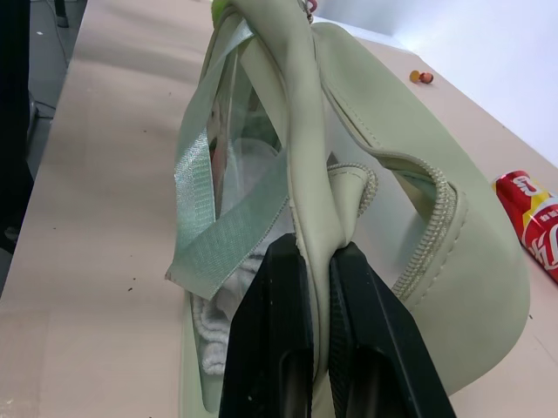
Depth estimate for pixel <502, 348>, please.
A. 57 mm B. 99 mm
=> B
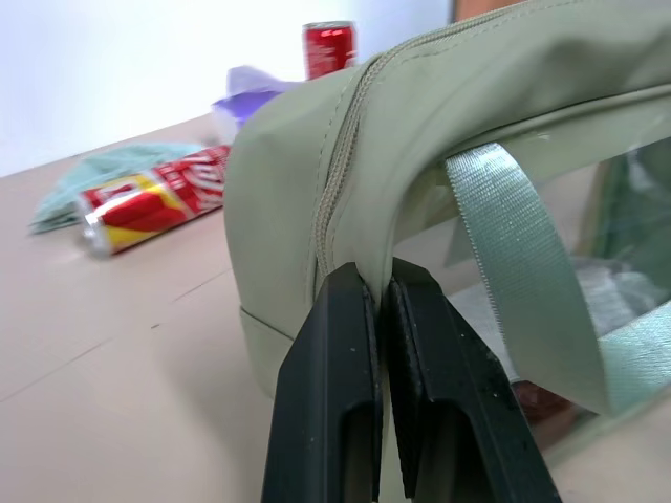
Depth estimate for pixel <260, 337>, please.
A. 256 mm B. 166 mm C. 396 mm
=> B
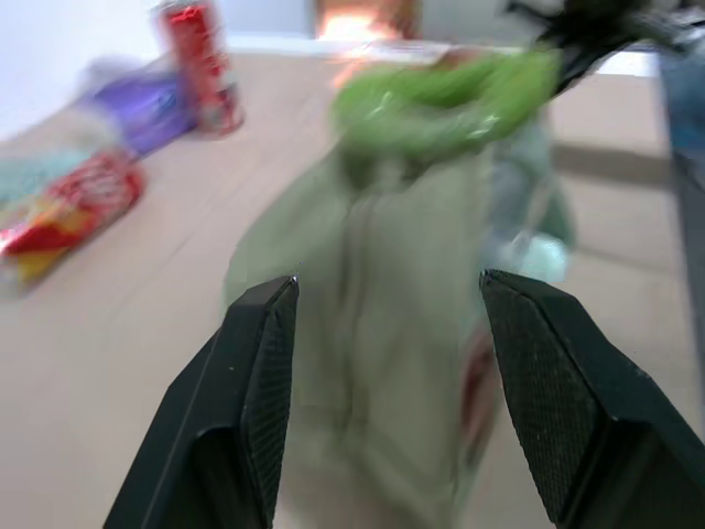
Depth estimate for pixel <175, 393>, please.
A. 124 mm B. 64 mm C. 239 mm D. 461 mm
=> B
